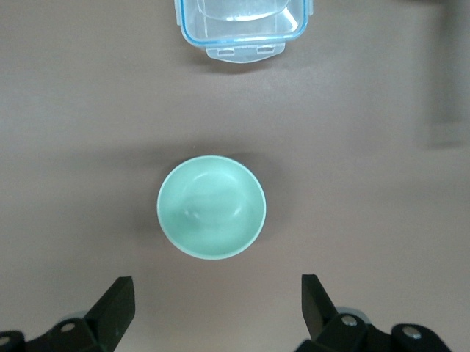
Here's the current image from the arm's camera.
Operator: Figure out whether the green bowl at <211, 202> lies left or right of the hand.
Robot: Left.
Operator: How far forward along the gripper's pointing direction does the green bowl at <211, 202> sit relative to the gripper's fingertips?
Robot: 226 millimetres.
